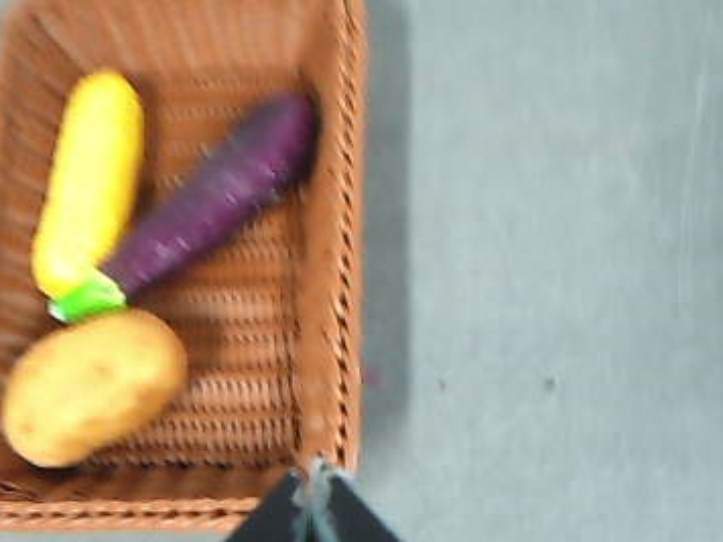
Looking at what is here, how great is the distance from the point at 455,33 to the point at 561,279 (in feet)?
0.52

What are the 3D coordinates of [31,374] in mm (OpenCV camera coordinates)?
(-150, 47, 410)

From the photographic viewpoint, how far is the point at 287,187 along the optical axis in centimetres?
49.0

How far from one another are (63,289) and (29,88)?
0.12 m

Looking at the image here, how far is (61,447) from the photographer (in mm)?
405

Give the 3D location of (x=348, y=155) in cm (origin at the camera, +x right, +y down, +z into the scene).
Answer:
(-0.7, -5.7, 45.1)

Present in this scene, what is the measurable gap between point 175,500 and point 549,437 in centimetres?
18.3

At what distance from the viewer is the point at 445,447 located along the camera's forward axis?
44.9 centimetres

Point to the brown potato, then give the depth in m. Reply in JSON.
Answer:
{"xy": [94, 386], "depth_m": 0.403}

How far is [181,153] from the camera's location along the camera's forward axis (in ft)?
1.68

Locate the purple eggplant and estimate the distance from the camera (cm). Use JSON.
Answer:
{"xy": [208, 206], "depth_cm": 44.9}

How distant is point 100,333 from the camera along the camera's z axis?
412mm

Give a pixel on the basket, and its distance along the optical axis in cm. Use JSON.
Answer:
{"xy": [336, 279], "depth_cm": 42.3}

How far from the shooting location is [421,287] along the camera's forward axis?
1.576 feet

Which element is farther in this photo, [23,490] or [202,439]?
[202,439]

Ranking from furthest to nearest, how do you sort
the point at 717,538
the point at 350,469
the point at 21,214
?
the point at 21,214, the point at 717,538, the point at 350,469

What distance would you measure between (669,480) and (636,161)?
0.553 ft

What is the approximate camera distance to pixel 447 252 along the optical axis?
48.6cm

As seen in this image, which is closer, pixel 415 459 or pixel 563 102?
pixel 415 459

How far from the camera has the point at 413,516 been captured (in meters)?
0.44

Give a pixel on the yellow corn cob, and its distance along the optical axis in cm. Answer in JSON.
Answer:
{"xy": [90, 181], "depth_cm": 46.3}
